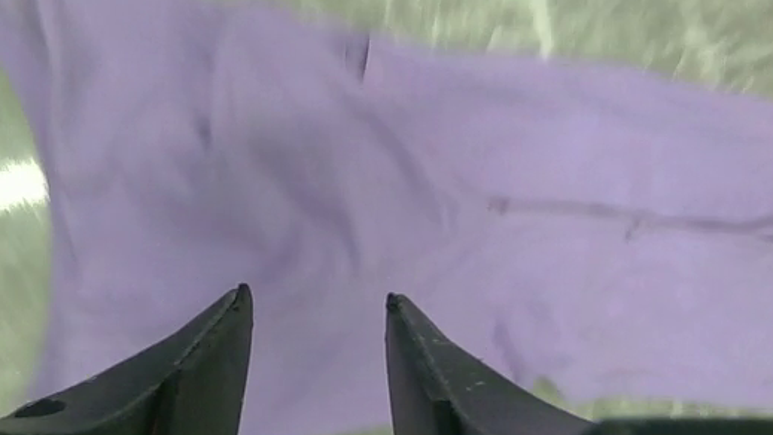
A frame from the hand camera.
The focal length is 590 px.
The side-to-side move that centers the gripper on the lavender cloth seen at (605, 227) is 17cm to the right.
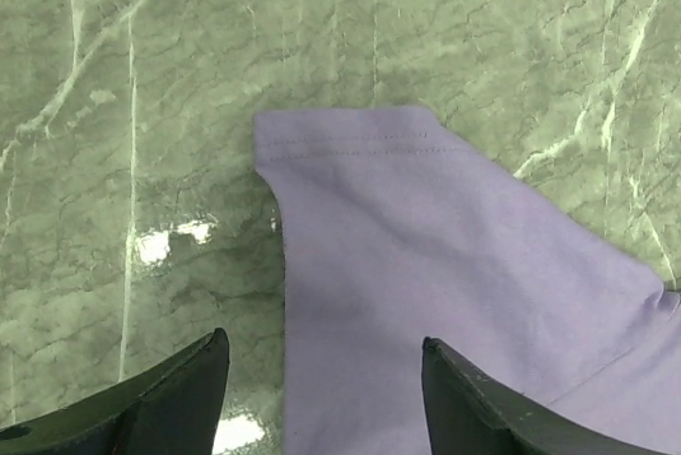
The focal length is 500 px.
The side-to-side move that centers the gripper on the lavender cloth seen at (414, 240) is 4cm to the right.
